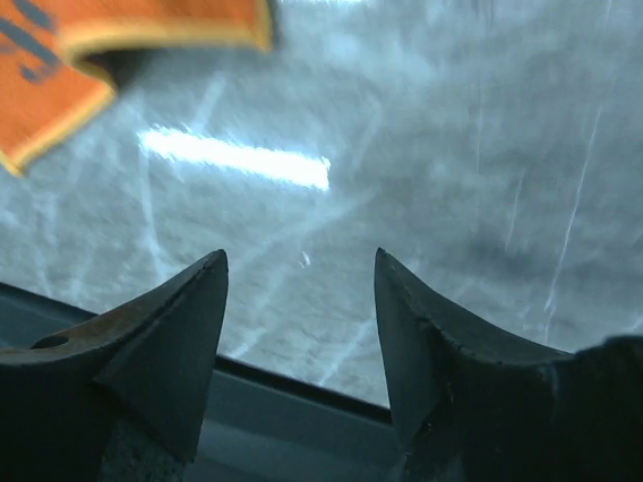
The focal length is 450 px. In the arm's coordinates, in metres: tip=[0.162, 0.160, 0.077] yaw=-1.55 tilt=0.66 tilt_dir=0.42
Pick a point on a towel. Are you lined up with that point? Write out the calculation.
Towel: pixel (35, 7)
Spot straight below the gripper: (346, 209)
Error right in the picture ≈ -0.164 m
Error up in the picture ≈ 0.097 m
Picture right, in the arm's axes = (cos(yaw), sin(yaw)) = (cos(-1.55), sin(-1.55)) = (0.021, -1.000)
Picture up, in the arm's axes = (-sin(yaw), cos(yaw)) = (1.000, 0.021)
Move = error right × picture right + error up × picture up = -0.164 × (0.021, -1.000) + 0.097 × (1.000, 0.021) = (0.094, 0.166) m
Goal = tip + move = (0.162, 0.160) + (0.094, 0.166) = (0.256, 0.326) m
Length of the move = √(0.094² + 0.166²) = 0.191 m
Lined up (within 0.02 m)? 0.191 ≥ 0.02, so no
